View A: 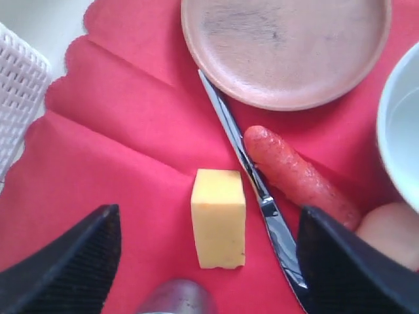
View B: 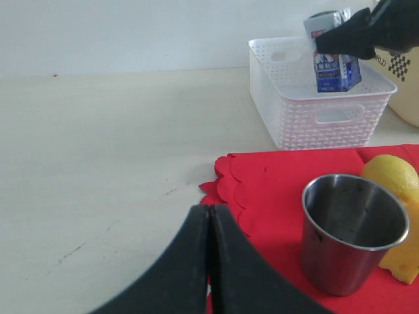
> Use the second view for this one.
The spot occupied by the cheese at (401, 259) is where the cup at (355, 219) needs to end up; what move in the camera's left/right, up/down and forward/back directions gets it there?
right 39 millimeters, down 35 millimeters, back 2 millimeters
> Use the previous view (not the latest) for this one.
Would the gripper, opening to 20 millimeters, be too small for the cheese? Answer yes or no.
yes
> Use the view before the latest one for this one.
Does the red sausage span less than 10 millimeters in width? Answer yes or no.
no
